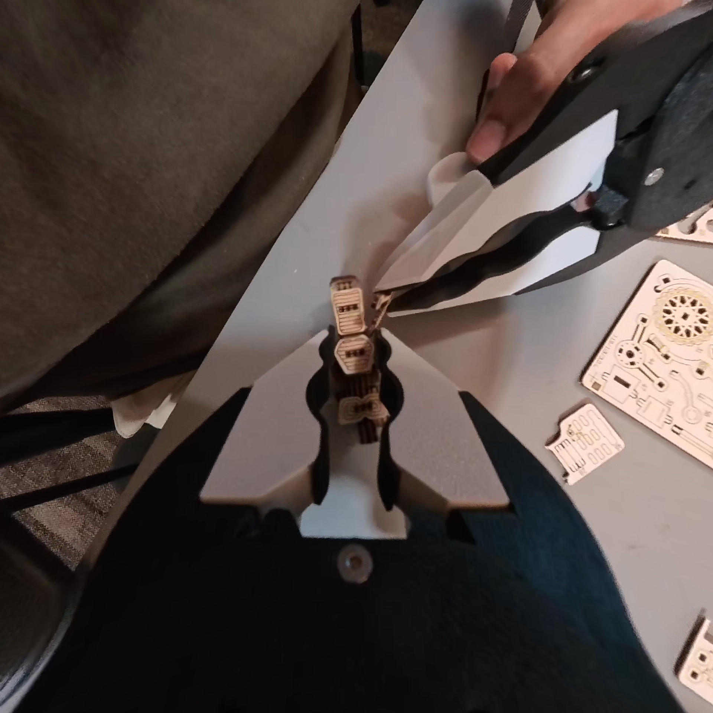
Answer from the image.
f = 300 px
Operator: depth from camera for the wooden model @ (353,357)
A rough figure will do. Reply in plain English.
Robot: Close to 6 inches.
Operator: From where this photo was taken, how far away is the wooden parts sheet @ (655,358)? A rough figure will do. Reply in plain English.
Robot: 7 inches from the camera.
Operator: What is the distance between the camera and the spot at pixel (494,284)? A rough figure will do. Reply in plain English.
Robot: Depth: 6 inches.
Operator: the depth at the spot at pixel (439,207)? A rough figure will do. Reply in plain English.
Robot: Roughly 5 inches from the viewpoint.
